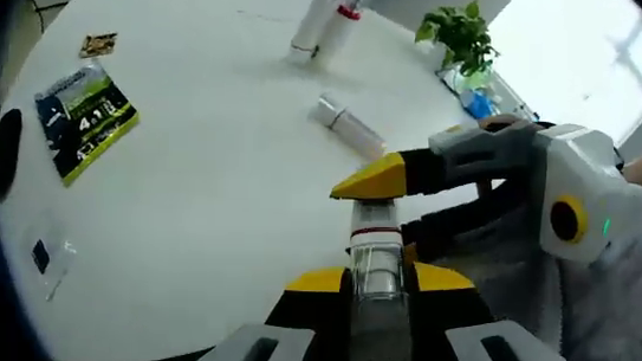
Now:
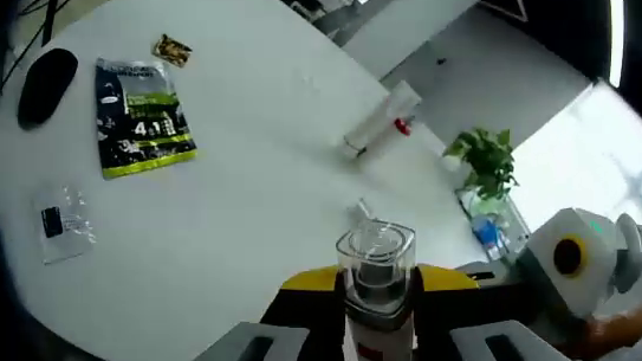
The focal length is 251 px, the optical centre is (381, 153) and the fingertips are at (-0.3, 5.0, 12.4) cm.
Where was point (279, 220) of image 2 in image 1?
[236, 144]
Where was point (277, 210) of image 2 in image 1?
[231, 135]
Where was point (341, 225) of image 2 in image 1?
[306, 128]
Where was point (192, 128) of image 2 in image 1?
[131, 98]
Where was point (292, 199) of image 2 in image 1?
[246, 119]
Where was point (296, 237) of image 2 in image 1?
[257, 155]
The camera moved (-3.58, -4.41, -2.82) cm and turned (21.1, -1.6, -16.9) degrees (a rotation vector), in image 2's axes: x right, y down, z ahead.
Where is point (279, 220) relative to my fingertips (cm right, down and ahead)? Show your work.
Same point in image 1: (236, 144)
Lens distortion: too large to triangulate
Depth: about 26.5 cm
Right of the camera: about -11.7 cm
Down from the camera: about 7.7 cm
Offset = (right, down, depth) - fingertips = (-11.7, 7.7, 26.5) - (-0.3, 5.0, 12.4) = (-11.4, 2.7, 14.1) cm
Would closing now pinch that exact spot? no
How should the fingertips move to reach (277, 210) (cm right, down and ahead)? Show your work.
Same point in image 1: (231, 135)
Lens distortion: too large to triangulate
Depth: about 27.2 cm
Right of the camera: about -12.2 cm
Down from the camera: about 6.7 cm
Offset = (right, down, depth) - fingertips = (-12.2, 6.7, 27.2) - (-0.3, 5.0, 12.4) = (-11.9, 1.7, 14.8) cm
Would closing now pinch that exact spot? no
